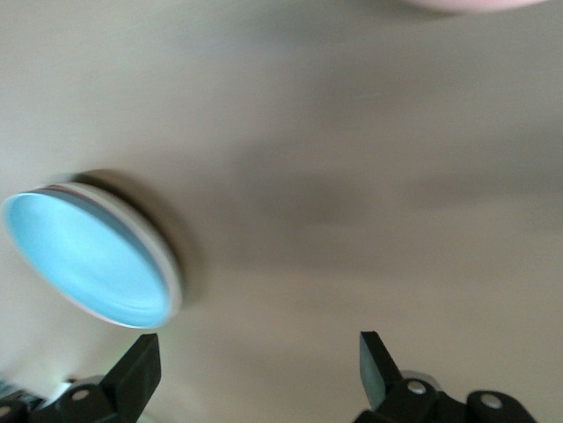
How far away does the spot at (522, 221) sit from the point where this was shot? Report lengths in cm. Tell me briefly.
The estimated depth of the spot at (522, 221) from the camera is 21.8 cm.

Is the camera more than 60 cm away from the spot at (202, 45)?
No

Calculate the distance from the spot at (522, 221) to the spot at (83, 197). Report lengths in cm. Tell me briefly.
Between the spot at (522, 221) and the spot at (83, 197), the distance is 35.4 cm.

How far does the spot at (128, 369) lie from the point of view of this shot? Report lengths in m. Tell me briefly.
In this image, the depth of the spot at (128, 369) is roughly 0.120 m.

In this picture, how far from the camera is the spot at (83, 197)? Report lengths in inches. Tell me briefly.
The spot at (83, 197) is at a depth of 12.3 in.

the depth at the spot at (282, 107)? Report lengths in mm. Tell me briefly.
The spot at (282, 107) is at a depth of 238 mm.

